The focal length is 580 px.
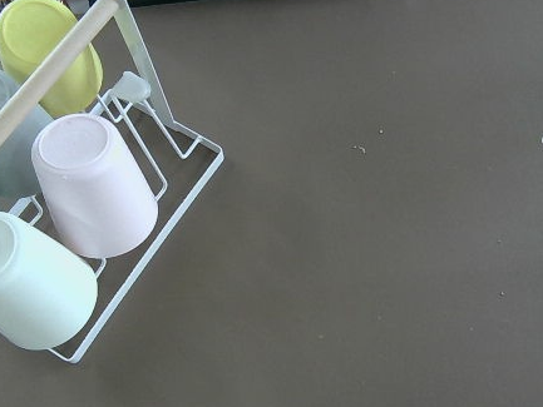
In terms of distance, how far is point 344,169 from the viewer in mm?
536

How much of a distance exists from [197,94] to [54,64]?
0.205 meters

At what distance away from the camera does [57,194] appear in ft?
1.219

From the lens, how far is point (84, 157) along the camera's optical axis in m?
0.364

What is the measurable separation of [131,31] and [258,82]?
6.72 inches

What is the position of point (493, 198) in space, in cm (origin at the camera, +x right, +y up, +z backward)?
(19.6, 0.4, -51.9)

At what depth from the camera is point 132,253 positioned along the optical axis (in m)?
0.507

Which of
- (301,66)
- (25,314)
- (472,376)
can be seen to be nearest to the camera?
(25,314)

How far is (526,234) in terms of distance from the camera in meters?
0.505

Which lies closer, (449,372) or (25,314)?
(25,314)

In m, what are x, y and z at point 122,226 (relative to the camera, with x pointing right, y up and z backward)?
(-0.102, -0.016, -0.399)

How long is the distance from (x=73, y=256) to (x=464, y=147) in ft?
1.164

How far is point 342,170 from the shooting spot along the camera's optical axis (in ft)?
1.755

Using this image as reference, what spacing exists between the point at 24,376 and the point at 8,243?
0.179 meters

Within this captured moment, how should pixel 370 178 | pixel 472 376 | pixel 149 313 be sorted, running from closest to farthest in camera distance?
1. pixel 472 376
2. pixel 149 313
3. pixel 370 178

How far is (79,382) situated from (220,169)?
221 mm

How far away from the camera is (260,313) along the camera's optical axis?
1.588ft

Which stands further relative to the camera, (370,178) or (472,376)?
(370,178)

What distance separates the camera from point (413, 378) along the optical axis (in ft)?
1.503

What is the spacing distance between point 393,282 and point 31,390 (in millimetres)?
311

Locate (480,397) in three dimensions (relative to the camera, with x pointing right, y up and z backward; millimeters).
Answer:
(165, -153, -451)

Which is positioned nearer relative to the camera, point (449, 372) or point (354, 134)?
point (449, 372)

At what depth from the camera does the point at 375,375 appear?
46.0 centimetres
